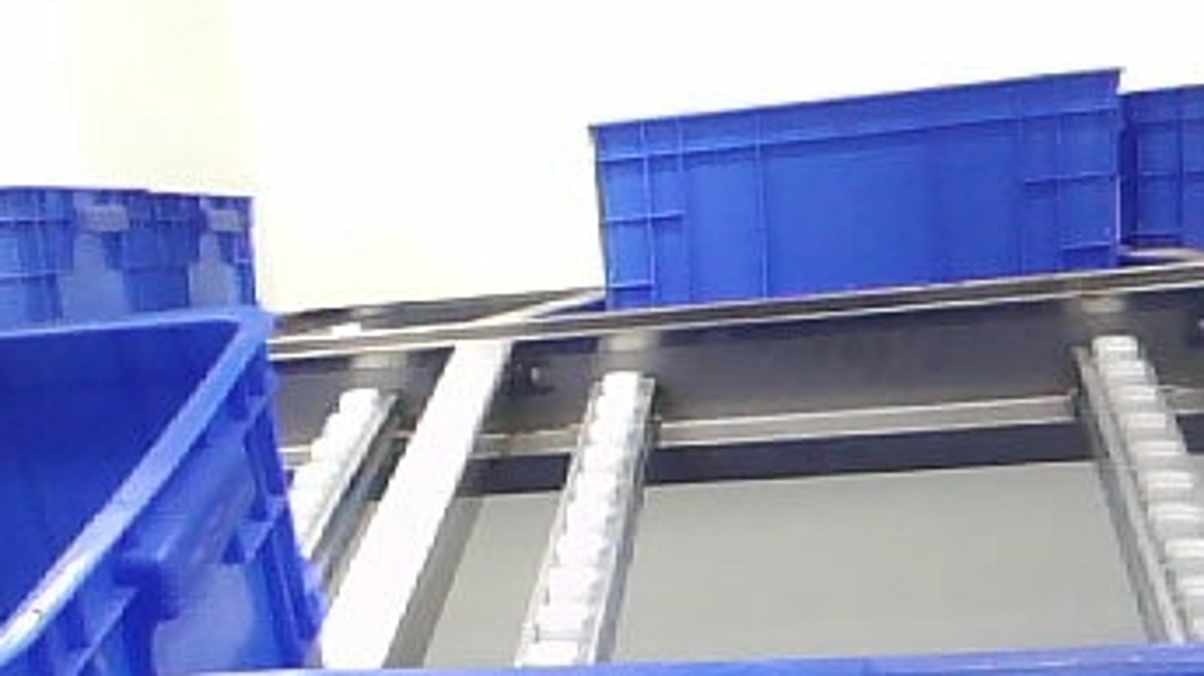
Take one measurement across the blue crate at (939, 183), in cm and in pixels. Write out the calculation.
Physical size ≈ 39.7 cm
Edge pixels: (604, 218), (1116, 167)
Size in pixels = √((1116 − 604)² + (218 − 167)²) = 515 px
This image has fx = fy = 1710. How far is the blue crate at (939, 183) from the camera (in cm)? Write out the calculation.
Depth = focal length × physical size ÷ size in pixels = 1710 × 39.7 ÷ 515 = 131.8 cm
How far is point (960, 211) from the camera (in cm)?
135.9
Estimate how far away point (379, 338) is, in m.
1.13
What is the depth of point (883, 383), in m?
1.07
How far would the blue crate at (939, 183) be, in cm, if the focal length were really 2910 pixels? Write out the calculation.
Depth = focal length × physical size ÷ size in pixels = 2910 × 39.7 ÷ 515 = 224.3 cm
